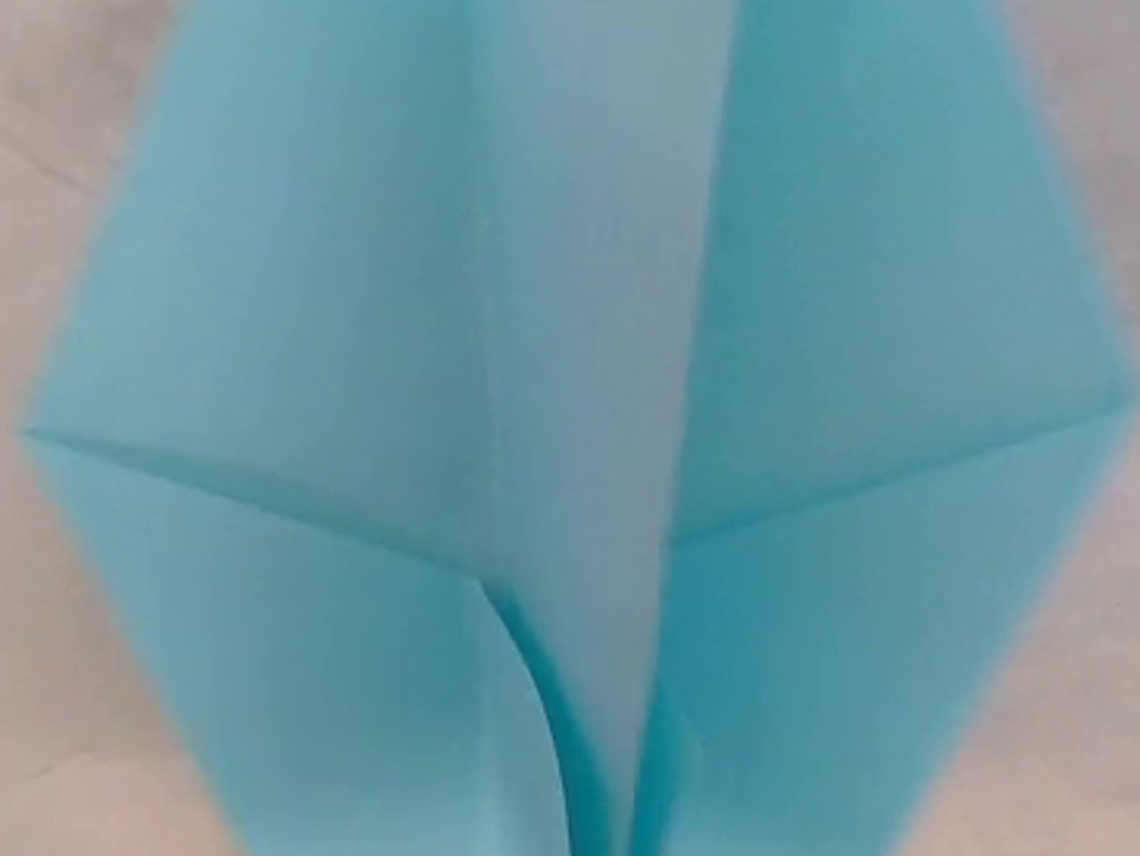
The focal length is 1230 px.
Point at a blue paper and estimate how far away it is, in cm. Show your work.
Pixel: (591, 382)
Opposite edges: (102, 236), (976, 701)
Span in the image = √((976 − 102)² + (701 − 236)²) = 990 px
Physical span ≈ 10.8 cm
Distance = focal length × physical span ÷ span in the image = 1230 × 10.8 ÷ 990 = 13.4 cm
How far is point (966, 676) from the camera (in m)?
0.135
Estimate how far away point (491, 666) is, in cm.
12.5
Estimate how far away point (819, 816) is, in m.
0.131
